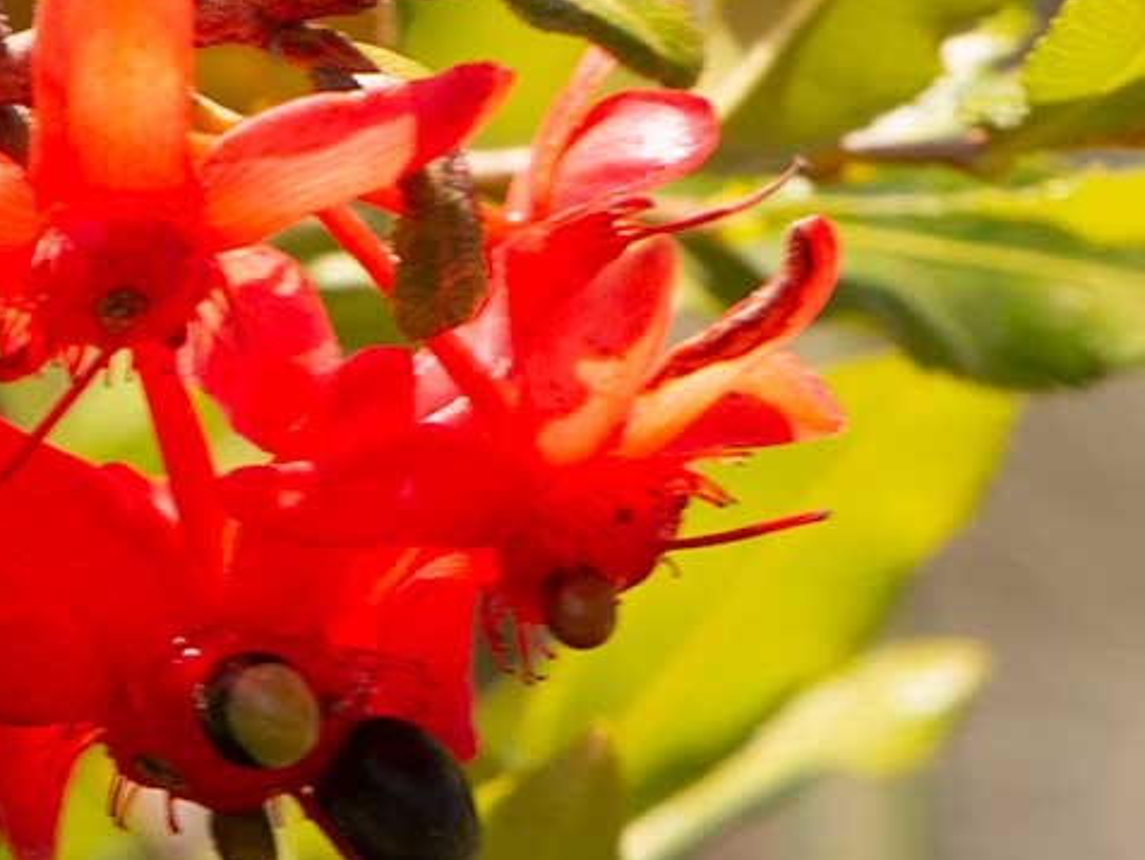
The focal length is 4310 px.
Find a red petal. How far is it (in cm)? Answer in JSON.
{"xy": [337, 150], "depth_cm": 17.1}
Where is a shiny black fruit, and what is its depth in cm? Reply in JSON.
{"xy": [402, 808], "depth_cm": 18.0}
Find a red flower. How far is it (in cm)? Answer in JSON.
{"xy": [130, 164], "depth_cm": 17.4}
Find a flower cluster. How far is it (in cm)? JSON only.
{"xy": [90, 551], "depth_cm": 18.2}
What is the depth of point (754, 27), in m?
0.226
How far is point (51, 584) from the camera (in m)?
0.183
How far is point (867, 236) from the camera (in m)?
0.237
